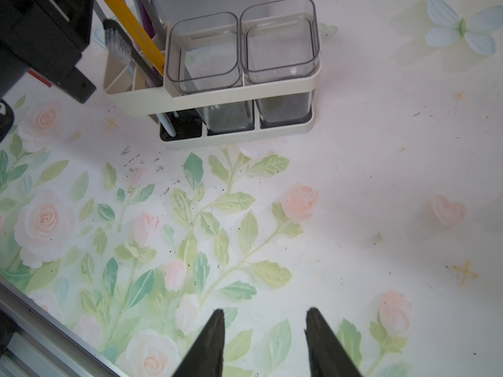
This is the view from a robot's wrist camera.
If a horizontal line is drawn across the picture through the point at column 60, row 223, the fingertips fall below it.
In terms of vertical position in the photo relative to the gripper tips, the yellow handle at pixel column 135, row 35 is further up.
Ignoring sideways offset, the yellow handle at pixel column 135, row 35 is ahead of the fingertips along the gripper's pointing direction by 0.17 metres.
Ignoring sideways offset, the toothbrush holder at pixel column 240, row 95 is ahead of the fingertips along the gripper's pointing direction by 0.18 metres.
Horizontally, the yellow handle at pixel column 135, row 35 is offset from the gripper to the left.
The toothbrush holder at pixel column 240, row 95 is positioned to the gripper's left.
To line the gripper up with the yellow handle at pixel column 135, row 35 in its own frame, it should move 0.12 metres left and 0.13 metres up.
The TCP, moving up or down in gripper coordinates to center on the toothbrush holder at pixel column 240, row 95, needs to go 0.08 metres up.
